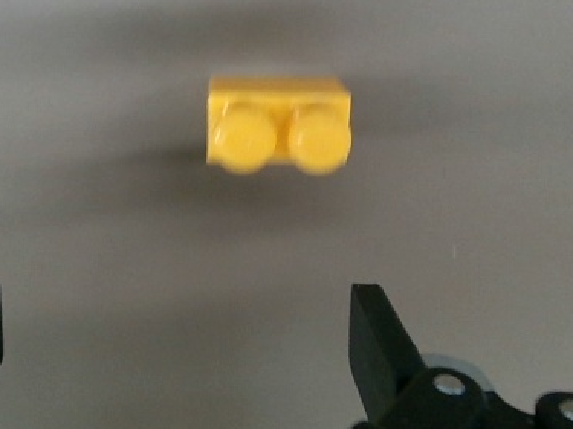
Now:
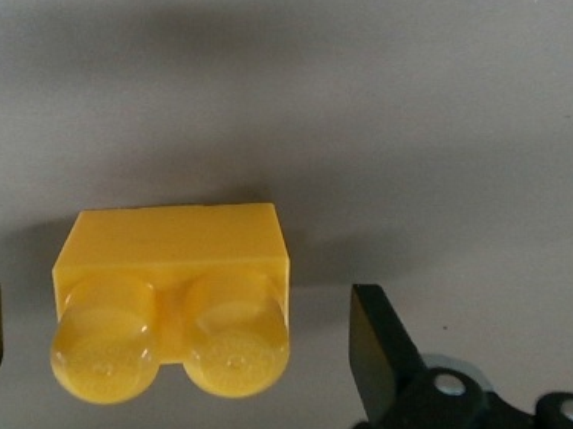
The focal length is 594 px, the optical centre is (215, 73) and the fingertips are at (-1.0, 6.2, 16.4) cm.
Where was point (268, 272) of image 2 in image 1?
[337, 102]
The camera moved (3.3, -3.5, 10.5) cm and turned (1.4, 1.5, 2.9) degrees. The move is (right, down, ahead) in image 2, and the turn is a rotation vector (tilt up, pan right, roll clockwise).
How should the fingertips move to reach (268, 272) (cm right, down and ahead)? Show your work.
Match in image 1: (337, 102)
Lens distortion: small
Without the rotation = (337, 102) rotated by (-1.4, -1.5, -2.9) degrees = (323, 111)
Shift in y = 111 - 272 = -161 px
Pixels from centre = 111 - 73 = 38 px
Depth = (focal length · move down - pixels from centre · move ahead) / shift = (594 · (-3.5) - 38 · 10.5) / (-161) = (-2079 - 399) / (-161) = -2478 / (-161) = 15.4 cm
Right of the camera = (x - centre x) · depth / focal length = (268 - 215) · 15.4 / 594 = 1.4 cm
Down from the camera = (y - centre y) · depth / focal length = (272 - 73) · 15.4 / 594 = 5.2 cm
Offset = (right, down, depth) - fingertips = (1.4, 5.2, 15.4) - (-1.0, 6.2, 16.4) = (2.4, -1.0, -1.0) cm
Would closing now pinch that exact spot? maybe
